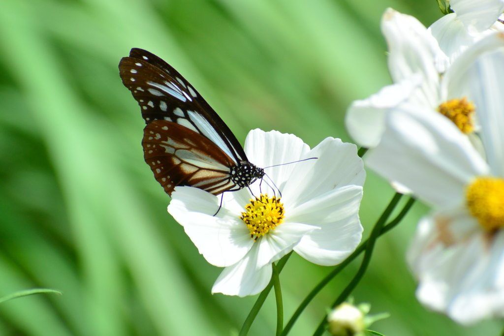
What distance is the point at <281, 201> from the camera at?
Looking through the camera, the point at <281, 201> is about 251 mm away.
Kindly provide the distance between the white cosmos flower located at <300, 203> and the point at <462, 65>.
From the white cosmos flower located at <300, 203> to the point at <462, 65> it is 81 mm.
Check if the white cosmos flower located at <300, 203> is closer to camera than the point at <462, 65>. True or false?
false
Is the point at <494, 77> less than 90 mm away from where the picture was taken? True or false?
false
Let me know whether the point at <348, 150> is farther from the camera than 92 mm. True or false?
true
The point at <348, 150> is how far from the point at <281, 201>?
A string stretched from the point at <281, 201> to the point at <348, 150> would measure 37 mm.
